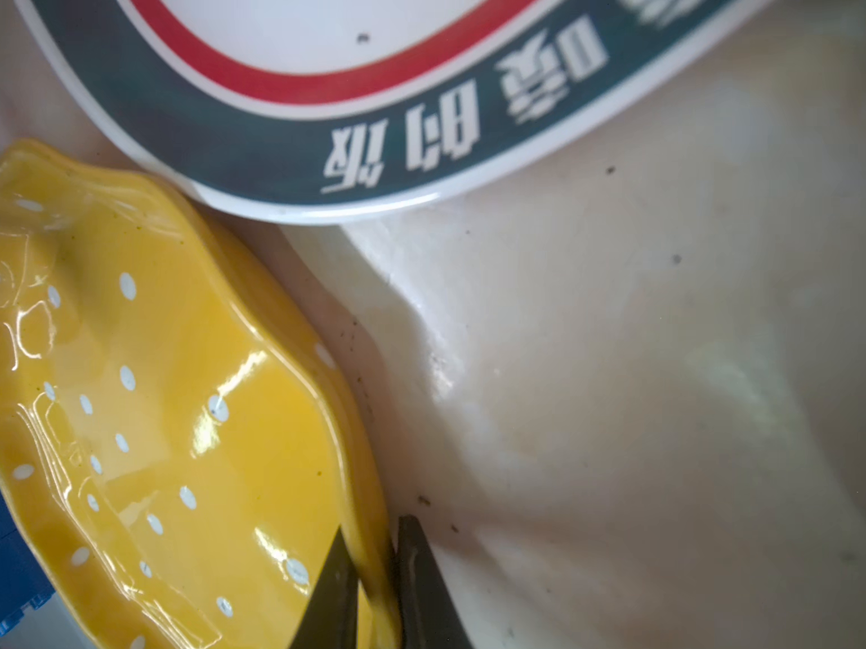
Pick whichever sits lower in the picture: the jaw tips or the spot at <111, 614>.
the spot at <111, 614>
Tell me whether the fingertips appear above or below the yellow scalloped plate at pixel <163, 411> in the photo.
below
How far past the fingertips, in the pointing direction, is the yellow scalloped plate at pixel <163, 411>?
approx. 36mm
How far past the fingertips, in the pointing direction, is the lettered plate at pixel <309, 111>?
approx. 19mm
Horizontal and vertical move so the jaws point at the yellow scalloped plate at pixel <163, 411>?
68mm left; 9mm up
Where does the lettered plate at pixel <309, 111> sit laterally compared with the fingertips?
12mm left
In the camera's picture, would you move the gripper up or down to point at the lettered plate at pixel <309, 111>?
up
